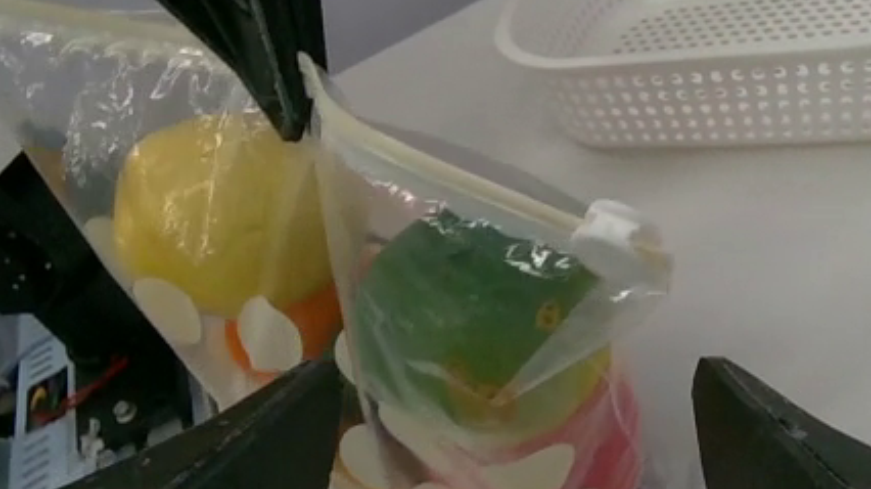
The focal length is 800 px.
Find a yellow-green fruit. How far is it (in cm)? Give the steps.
Pixel: (215, 205)
Edges: (200, 118), (232, 316)
Size in pixels = √((232 - 200)² + (316 - 118)²) = 201 px
Real size ≈ 6.5 cm
Depth = focal length · real size / size in pixels = 800 · 6.5 / 201 = 25.9 cm
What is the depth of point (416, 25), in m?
0.84
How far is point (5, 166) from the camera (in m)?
0.43
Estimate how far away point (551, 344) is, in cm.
19.4
